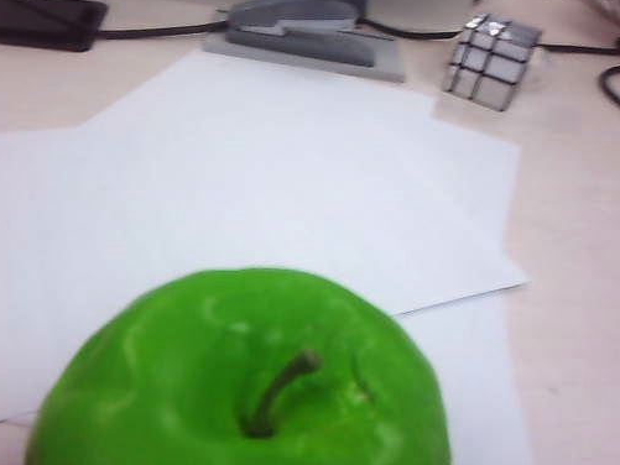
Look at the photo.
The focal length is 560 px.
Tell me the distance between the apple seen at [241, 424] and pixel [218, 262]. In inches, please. Somewhere around 8.0 inches.
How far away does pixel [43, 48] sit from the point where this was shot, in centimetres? It's 44.9 centimetres away.
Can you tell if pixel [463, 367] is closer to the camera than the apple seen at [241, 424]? no
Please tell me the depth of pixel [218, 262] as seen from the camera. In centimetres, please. Somewhere near 29.3 centimetres.
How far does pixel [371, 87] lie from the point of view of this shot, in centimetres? Approximately 49.5 centimetres.
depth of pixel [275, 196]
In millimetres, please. 347 millimetres from the camera.
